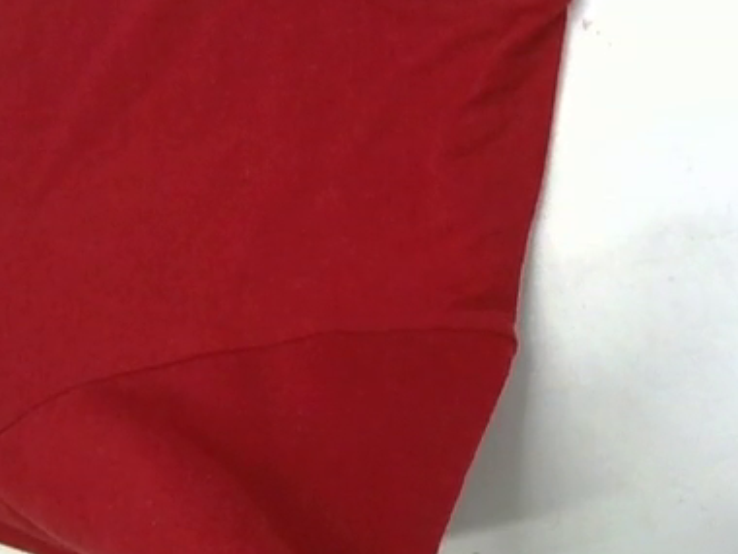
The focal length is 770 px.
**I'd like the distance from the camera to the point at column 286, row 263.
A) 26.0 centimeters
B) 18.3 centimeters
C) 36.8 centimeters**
A) 26.0 centimeters

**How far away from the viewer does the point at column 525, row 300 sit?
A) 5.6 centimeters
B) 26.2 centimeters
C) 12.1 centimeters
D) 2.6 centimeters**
B) 26.2 centimeters

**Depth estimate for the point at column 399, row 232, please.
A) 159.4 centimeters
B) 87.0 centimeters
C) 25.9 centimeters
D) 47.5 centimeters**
C) 25.9 centimeters

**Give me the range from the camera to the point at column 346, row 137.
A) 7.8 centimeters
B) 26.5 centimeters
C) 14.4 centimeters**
B) 26.5 centimeters

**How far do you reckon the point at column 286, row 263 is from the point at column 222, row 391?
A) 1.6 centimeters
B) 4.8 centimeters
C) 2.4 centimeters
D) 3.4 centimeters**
B) 4.8 centimeters

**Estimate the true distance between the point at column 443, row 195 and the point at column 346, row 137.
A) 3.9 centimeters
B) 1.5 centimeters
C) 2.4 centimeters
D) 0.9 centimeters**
A) 3.9 centimeters

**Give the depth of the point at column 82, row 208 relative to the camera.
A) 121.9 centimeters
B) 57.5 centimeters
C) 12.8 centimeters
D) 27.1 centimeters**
D) 27.1 centimeters

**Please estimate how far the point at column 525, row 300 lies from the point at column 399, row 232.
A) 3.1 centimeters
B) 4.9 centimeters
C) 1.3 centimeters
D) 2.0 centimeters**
B) 4.9 centimeters

